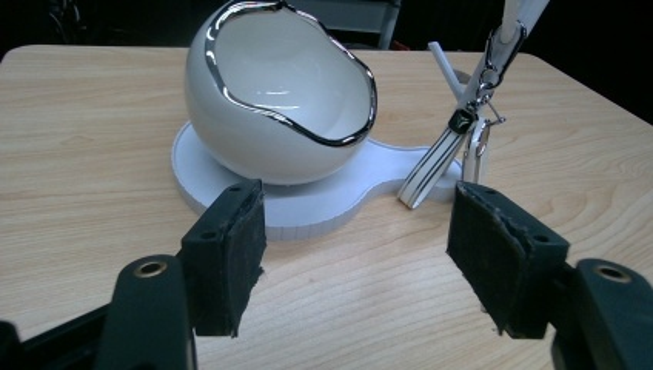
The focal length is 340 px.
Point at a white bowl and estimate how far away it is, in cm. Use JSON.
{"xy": [282, 88], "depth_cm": 28.0}
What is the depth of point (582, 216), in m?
0.315
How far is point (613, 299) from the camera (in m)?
0.056
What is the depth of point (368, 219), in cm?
26.7
